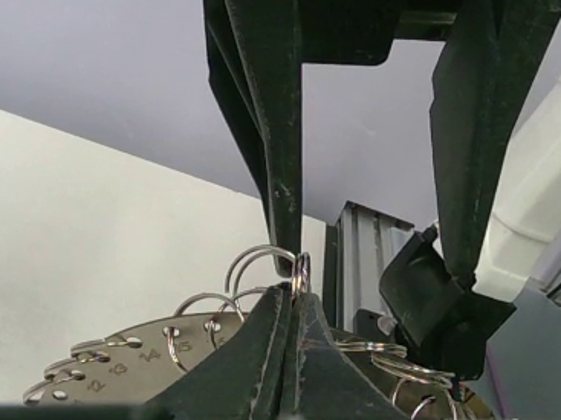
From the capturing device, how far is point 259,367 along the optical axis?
0.307 feet

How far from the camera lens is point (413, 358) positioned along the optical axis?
43.5 cm

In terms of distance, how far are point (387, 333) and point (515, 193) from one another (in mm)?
221

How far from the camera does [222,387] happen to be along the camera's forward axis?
8.5 cm

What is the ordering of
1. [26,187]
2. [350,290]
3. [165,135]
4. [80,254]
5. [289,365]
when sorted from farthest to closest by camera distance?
[165,135] > [350,290] > [26,187] > [80,254] > [289,365]

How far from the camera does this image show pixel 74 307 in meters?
0.47

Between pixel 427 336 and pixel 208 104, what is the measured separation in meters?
0.41

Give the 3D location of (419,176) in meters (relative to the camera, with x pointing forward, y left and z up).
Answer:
(0.729, -0.170, 0.041)

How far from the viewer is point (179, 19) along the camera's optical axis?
2.167 feet

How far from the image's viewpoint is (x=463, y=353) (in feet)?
1.34

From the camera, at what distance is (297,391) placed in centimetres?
8.3

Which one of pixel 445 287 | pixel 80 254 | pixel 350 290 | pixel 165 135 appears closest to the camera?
pixel 445 287

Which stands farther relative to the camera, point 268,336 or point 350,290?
point 350,290

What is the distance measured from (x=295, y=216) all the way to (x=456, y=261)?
0.05 meters

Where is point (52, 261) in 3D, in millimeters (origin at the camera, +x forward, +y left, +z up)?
(501, 186, -43)

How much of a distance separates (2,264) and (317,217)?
0.39 meters

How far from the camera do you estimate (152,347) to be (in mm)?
162

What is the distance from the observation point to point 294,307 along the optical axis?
0.418ft

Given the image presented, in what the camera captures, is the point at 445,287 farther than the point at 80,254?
No

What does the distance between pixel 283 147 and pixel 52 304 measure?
14.35 inches

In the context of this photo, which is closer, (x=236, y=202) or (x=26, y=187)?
(x=26, y=187)

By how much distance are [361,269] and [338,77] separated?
8.50 inches

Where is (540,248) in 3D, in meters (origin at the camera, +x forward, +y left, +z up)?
(0.390, -0.173, -0.025)
